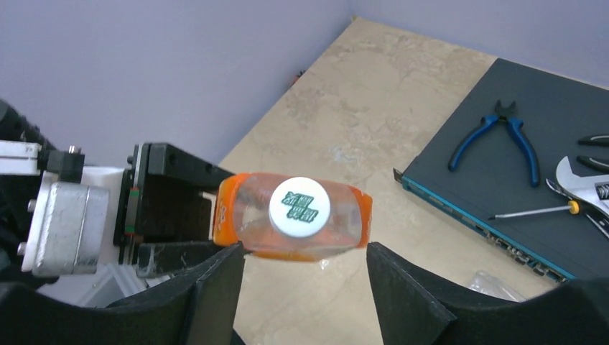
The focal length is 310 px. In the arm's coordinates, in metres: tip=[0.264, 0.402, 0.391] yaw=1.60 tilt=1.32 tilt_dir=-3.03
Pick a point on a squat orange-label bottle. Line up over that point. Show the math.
Squat orange-label bottle: at (299, 218)
Going straight down, the gripper lands at: (388, 335)
Error right in the picture ≈ -0.002 m
Error up in the picture ≈ 0.016 m
Picture right, in the arm's axes = (cos(yaw), sin(yaw)) = (cos(1.60), sin(1.60)) = (-0.029, 1.000)
Picture up, in the arm's axes = (-sin(yaw), cos(yaw)) = (-1.000, -0.029)
Move = error right × picture right + error up × picture up = -0.002 × (-0.029, 1.000) + 0.016 × (-1.000, -0.029) = (-0.016, -0.002) m
New position = tip + move = (0.264, 0.402) + (-0.016, -0.002) = (0.248, 0.400) m
Distance to move = √((-0.016)² + (-0.002)²) = 0.016 m
Lined up to begin with (within 0.02 m)? 0.016 < 0.02, so yes
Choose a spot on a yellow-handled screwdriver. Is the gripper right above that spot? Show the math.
Yellow-handled screwdriver: at (572, 208)
Going straight down, the gripper lands at: (388, 335)
Error right in the picture ≈ 0.258 m
Error up in the picture ≈ 0.128 m
Picture right, in the arm's axes = (cos(yaw), sin(yaw)) = (cos(1.60), sin(1.60)) = (-0.029, 1.000)
Picture up, in the arm's axes = (-sin(yaw), cos(yaw)) = (-1.000, -0.029)
Move = error right × picture right + error up × picture up = 0.258 × (-0.029, 1.000) + 0.128 × (-1.000, -0.029) = (-0.135, 0.254) m
New position = tip + move = (0.264, 0.402) + (-0.135, 0.254) = (0.129, 0.656) m
Distance to move = √((-0.135)² + 0.254²) = 0.288 m
Lined up (within 0.02 m)? 0.288 ≥ 0.02, so no
